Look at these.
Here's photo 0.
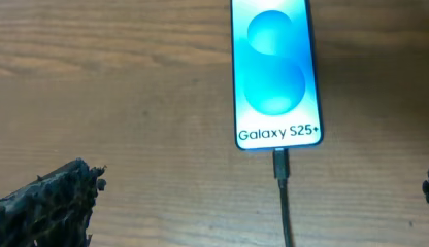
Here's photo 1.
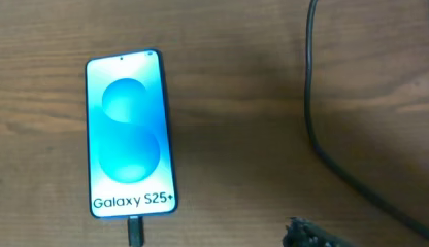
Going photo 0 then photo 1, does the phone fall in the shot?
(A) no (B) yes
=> (B)
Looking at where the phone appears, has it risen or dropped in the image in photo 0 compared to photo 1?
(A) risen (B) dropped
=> (A)
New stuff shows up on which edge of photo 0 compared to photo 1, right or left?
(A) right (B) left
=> (B)
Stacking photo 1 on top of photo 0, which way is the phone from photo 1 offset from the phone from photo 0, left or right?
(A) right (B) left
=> (B)
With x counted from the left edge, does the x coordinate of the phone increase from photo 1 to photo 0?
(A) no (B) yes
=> (B)
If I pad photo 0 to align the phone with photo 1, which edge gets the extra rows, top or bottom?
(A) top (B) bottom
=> (A)
